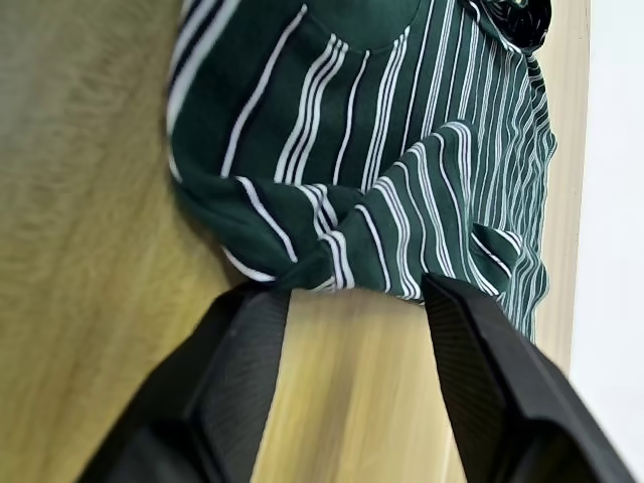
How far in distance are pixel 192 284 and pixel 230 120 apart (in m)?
0.050

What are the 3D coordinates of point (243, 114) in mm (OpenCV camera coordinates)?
(-25, -43, 92)

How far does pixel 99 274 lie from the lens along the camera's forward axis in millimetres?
79

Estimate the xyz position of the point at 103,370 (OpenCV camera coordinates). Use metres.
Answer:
(-0.058, 0.030, 0.080)

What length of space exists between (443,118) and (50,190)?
19.0 cm

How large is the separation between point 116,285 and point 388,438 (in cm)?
15.9

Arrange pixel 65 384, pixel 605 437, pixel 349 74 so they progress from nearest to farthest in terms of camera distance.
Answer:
pixel 605 437
pixel 65 384
pixel 349 74

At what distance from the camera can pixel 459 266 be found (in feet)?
0.643

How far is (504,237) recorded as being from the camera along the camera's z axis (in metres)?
0.233

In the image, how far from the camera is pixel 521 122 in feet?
0.940

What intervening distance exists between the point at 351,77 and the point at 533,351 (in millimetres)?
113

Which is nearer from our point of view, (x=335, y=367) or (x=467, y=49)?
(x=335, y=367)

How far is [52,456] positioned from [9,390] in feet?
0.067

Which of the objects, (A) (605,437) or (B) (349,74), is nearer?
(A) (605,437)

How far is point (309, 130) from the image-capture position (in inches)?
4.22

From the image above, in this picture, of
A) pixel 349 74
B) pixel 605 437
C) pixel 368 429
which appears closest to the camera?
pixel 605 437

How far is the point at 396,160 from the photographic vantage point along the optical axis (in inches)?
5.98

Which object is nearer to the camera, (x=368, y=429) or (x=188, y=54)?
(x=188, y=54)

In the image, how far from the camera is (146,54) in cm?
8.3

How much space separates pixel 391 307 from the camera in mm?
159

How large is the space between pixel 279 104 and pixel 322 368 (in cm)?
10.3

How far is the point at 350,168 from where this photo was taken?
12.6cm

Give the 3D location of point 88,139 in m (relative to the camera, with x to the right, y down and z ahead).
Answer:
(-0.059, -0.030, 0.076)
